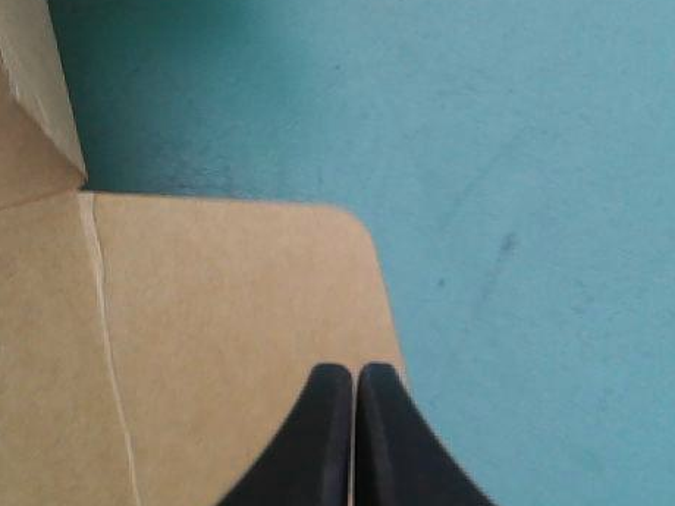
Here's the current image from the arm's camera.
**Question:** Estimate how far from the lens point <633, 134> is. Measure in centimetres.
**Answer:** 36 centimetres, roughly.

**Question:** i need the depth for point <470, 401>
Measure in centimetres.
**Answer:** Its depth is about 33 centimetres.

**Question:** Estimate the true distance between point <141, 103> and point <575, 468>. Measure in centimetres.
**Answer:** Just about 26 centimetres.

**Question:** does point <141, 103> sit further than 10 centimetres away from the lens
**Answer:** Yes

